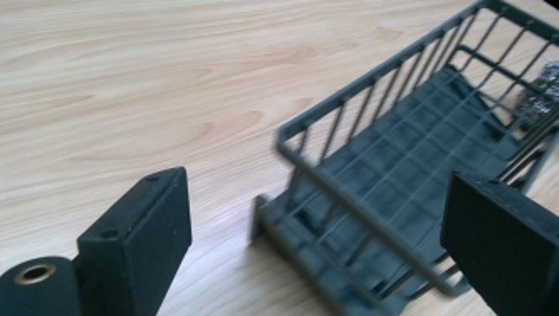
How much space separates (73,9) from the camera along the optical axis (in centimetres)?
34.6

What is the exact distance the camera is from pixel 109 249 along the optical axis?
6.1 centimetres

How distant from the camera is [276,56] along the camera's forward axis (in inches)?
13.88

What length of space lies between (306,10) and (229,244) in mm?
292

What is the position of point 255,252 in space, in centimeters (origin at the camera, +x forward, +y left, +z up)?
(22.7, 1.5, -6.0)

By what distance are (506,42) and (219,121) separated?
37.6 cm

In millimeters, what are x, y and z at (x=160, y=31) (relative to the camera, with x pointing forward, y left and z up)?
(348, 113, 119)

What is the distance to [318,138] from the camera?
0.954 ft

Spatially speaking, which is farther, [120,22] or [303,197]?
[120,22]

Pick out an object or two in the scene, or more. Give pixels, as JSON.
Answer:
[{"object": "basket", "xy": [430, 136]}, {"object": "steel wool", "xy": [556, 94]}]

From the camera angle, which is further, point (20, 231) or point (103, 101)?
point (103, 101)

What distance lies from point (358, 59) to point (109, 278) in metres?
0.348

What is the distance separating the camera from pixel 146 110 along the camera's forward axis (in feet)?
0.932

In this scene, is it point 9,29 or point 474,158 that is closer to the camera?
point 474,158

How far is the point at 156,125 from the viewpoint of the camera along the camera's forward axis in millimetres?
276

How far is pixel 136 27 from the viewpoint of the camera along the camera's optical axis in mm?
345

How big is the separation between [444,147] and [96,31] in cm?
31.5

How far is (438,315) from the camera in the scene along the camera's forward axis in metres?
0.217
